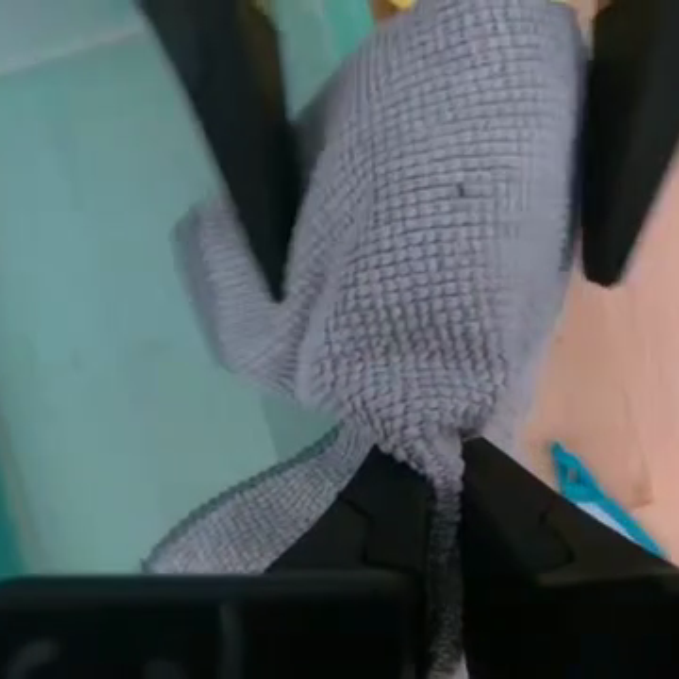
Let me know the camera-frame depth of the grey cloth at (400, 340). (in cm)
8.9 centimeters.
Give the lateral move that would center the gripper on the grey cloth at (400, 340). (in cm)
0.6 centimeters to the left.
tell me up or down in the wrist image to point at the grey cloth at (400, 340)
Up.
